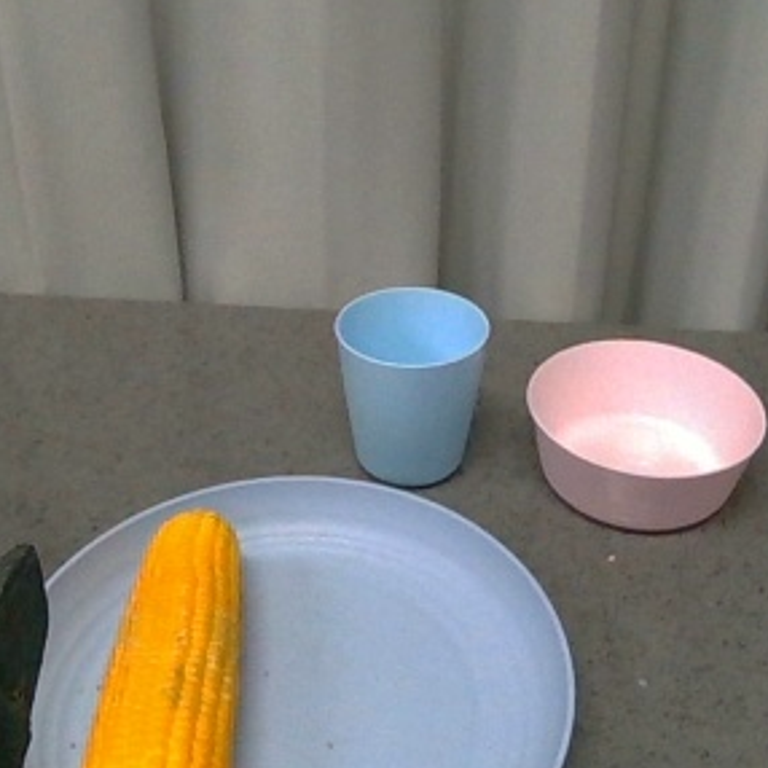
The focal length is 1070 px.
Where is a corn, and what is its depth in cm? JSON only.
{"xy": [157, 761], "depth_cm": 35.6}
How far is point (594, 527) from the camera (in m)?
0.532
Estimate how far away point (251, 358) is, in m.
0.672
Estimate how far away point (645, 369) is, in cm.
60.0
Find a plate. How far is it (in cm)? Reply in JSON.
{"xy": [409, 667], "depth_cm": 44.8}
